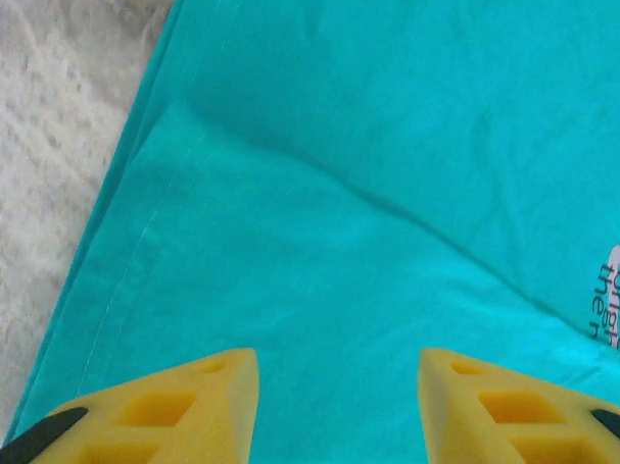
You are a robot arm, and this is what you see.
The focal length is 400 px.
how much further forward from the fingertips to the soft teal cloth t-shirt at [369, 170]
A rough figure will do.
approx. 10 centimeters
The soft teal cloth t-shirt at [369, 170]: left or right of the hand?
right
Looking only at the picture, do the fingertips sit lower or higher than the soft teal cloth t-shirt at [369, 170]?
lower
